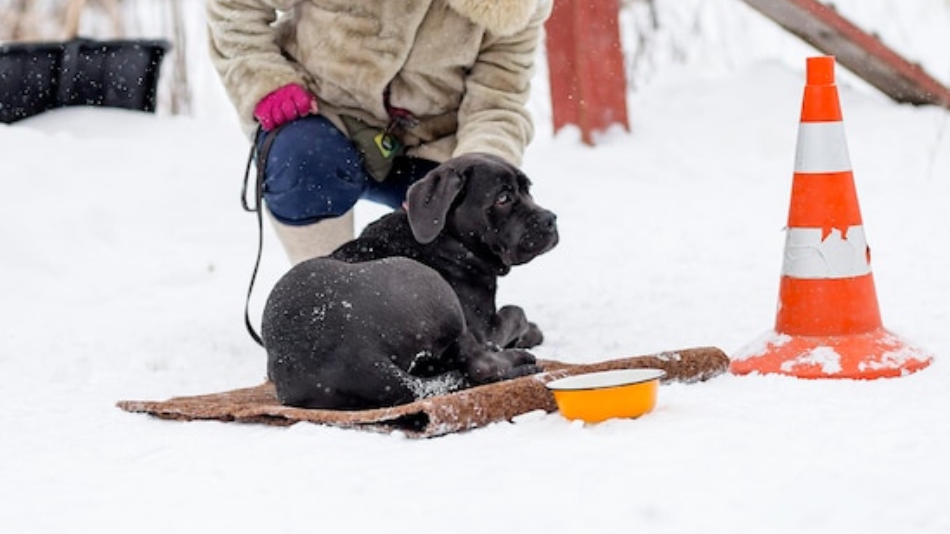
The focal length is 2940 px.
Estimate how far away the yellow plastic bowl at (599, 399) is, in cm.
560.9
